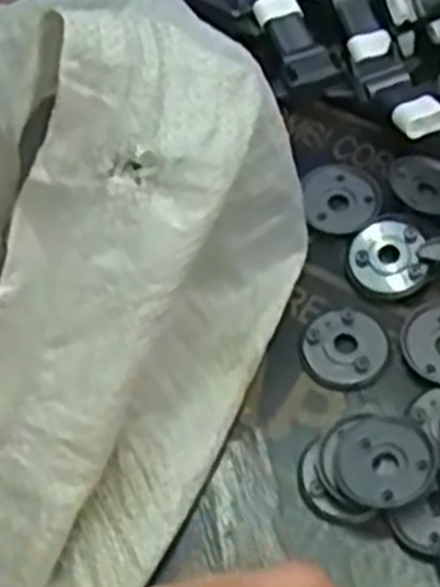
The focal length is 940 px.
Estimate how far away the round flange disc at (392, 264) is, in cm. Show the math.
Edges: (347, 268), (428, 268)
Real size ≈ 4.0 cm
Size in pixels = 428 - 347 = 81 px
Distance = focal length × real size / size in pixels = 940 × 4.0 / 81 = 46.4 cm
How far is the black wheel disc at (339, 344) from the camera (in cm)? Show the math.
Edges: (300, 347), (389, 347)
Real size ≈ 4.2 cm
Size in pixels = 389 - 300 = 89 px
Distance = focal length × real size / size in pixels = 940 × 4.2 / 89 = 44.4 cm
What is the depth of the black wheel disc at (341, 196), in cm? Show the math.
Edges: (303, 200), (381, 200)
Real size ≈ 4.0 cm
Size in pixels = 381 - 303 = 78 px
Distance = focal length × real size / size in pixels = 940 × 4.0 / 78 = 48.2 cm
